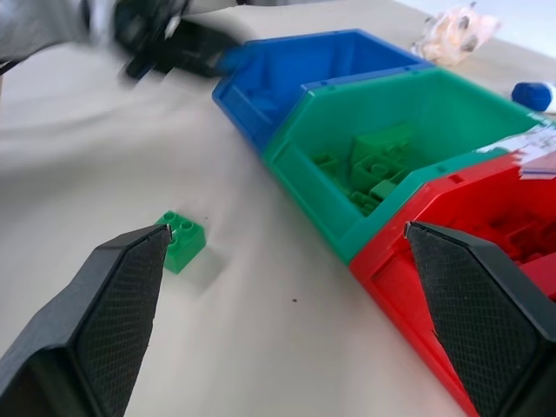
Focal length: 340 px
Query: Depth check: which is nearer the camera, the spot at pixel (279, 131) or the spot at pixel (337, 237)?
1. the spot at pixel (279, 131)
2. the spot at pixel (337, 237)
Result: 2. the spot at pixel (337, 237)
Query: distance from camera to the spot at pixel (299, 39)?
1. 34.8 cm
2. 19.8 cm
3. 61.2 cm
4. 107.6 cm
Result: 1. 34.8 cm
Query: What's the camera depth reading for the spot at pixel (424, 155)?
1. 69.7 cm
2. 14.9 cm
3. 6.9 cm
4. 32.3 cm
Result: 4. 32.3 cm
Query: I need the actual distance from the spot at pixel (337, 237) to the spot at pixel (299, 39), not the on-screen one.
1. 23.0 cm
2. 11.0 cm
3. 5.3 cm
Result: 1. 23.0 cm
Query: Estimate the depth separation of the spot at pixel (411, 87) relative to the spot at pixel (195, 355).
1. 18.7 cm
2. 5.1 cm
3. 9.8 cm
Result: 3. 9.8 cm
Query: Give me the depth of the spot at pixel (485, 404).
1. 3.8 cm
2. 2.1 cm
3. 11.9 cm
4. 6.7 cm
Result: 4. 6.7 cm
